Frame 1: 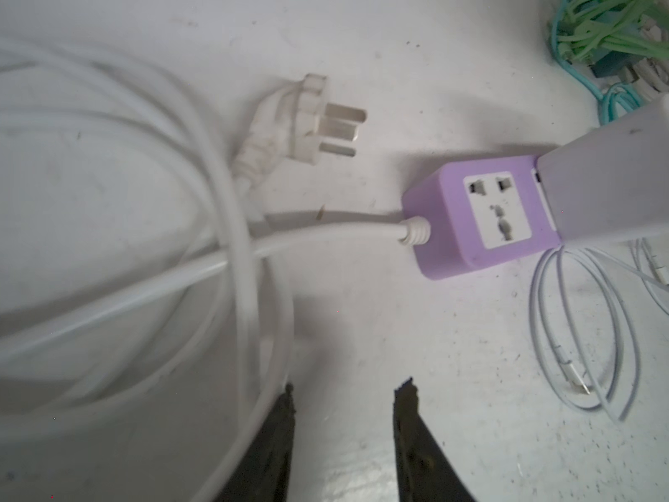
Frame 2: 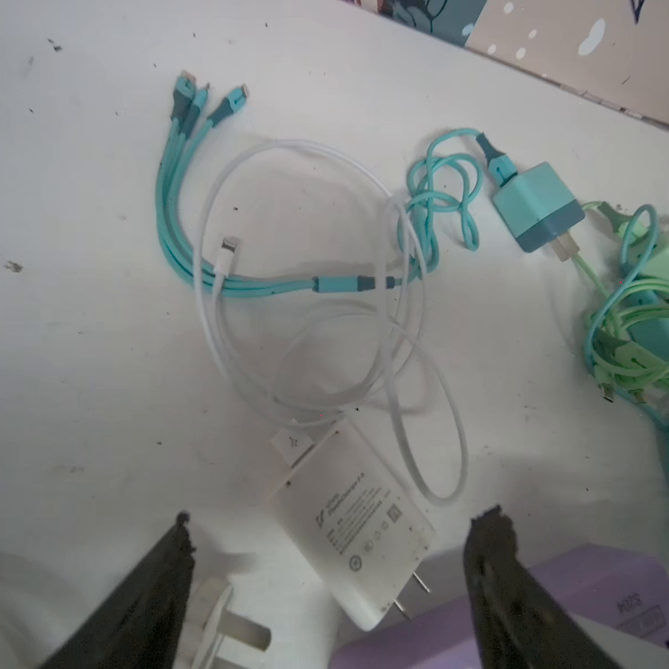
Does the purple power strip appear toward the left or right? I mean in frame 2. Right.
